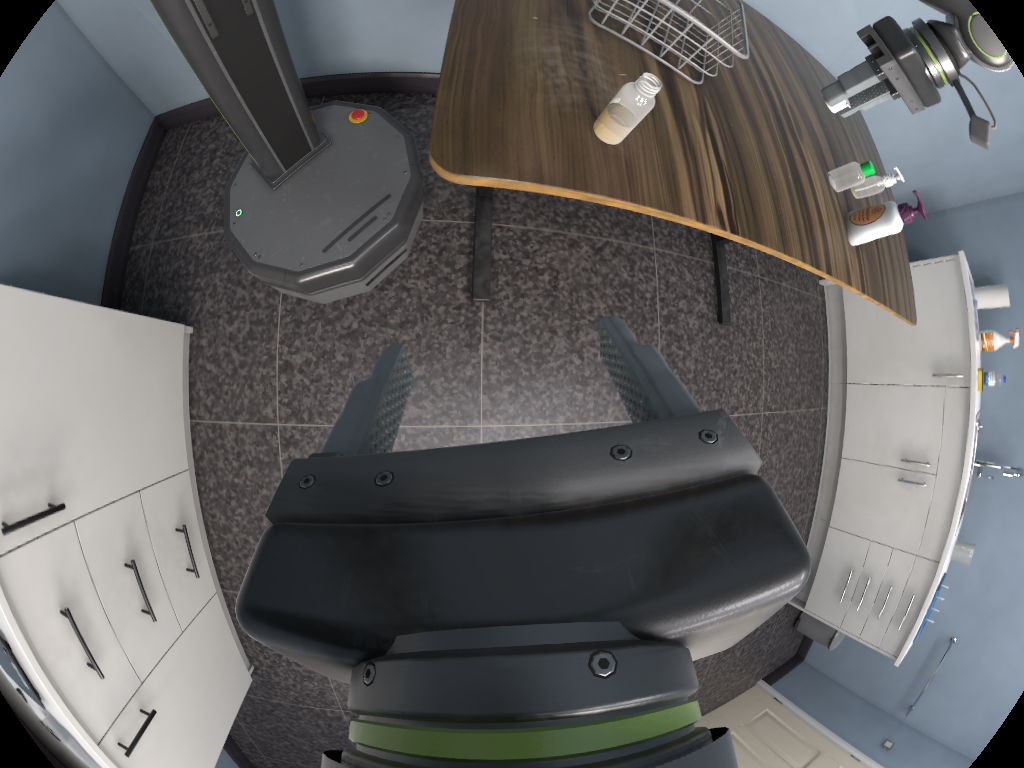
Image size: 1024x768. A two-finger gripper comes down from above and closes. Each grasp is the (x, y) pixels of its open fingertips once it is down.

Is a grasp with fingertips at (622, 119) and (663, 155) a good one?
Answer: No

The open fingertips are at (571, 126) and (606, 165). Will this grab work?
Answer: No

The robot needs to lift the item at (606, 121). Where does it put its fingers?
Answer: [[587, 112], [632, 146]]

